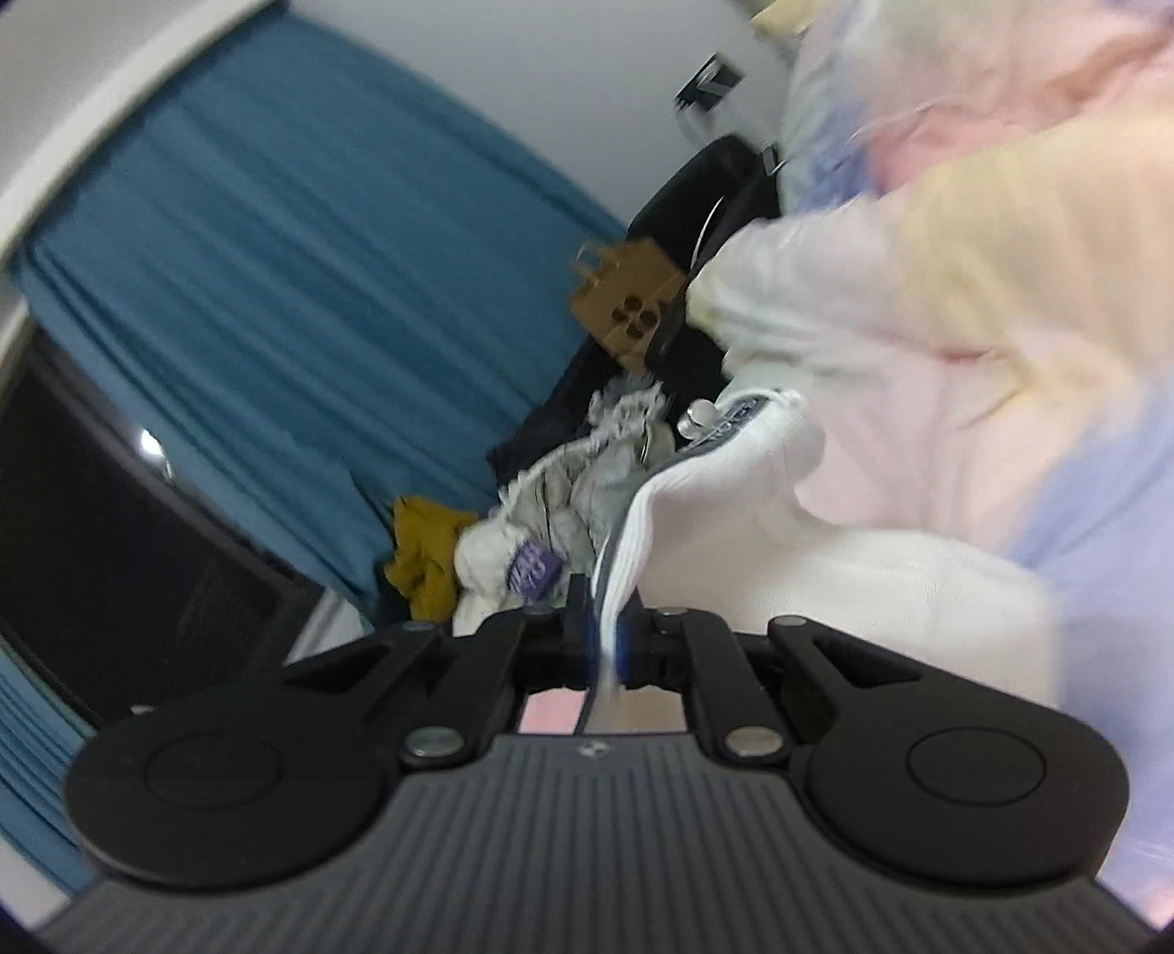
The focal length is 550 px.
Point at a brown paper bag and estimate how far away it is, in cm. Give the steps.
Position in the image: (624, 301)
Edge pixels: (598, 345), (649, 238)
Size in pixels = √((649 - 598)² + (345 - 238)²) = 119 px
Real size ≈ 31.2 cm
Distance = focal length · real size / size in pixels = 550 · 31.2 / 119 = 144.2 cm
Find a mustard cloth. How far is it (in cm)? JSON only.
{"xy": [425, 551], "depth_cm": 104.6}
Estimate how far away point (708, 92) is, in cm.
109.0
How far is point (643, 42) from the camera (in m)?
1.065
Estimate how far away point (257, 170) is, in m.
1.273
